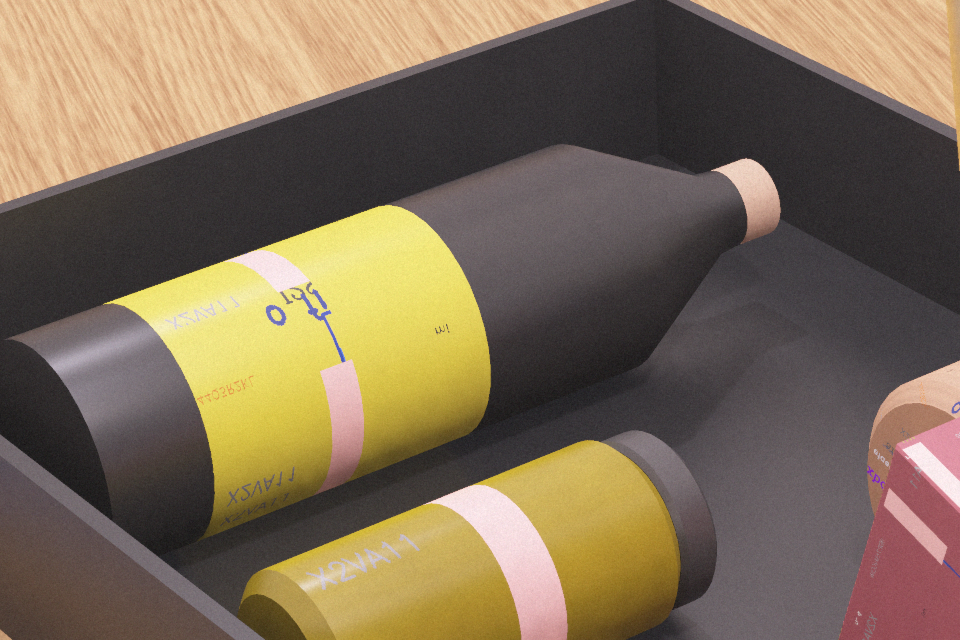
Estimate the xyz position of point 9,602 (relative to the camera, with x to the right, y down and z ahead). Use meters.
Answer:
(-0.158, 0.095, 1.306)

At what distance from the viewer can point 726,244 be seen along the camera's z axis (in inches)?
57.39

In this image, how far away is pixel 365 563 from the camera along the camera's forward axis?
1.218m

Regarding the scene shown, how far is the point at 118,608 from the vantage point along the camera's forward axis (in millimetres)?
1233

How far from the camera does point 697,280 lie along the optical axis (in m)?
1.438

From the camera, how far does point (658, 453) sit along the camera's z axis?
50.23 inches

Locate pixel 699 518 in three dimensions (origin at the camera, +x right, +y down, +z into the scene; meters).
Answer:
(0.072, 0.065, 1.269)

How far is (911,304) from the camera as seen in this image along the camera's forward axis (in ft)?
4.892

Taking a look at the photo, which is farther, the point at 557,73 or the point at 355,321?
the point at 557,73

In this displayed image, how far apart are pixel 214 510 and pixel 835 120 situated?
32.7cm

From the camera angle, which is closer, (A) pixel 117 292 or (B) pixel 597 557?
(B) pixel 597 557

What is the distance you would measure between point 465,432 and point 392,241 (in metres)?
0.077

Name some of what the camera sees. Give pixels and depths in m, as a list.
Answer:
- jar (510,557): 1.232 m

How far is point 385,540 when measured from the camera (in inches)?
48.36

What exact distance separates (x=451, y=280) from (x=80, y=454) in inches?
5.92

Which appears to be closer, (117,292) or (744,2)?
(117,292)

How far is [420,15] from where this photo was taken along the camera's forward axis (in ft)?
5.774

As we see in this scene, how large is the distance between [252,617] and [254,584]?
1.1 centimetres
